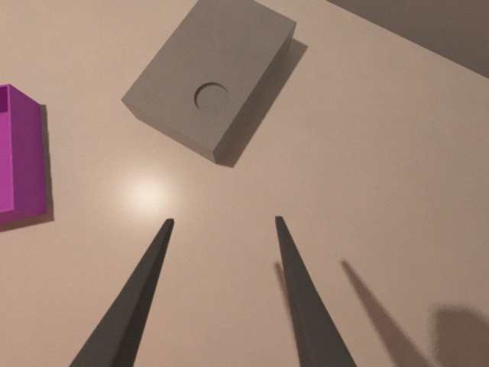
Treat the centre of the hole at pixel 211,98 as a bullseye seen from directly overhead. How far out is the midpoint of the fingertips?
14.4 cm.
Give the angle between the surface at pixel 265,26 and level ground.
0°.
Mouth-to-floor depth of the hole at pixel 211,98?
0.5 cm.
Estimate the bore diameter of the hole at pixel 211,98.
4.0 cm.
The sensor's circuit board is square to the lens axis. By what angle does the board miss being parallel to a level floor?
12°.
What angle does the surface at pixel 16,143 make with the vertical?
0°.
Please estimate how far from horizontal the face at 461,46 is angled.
90°.
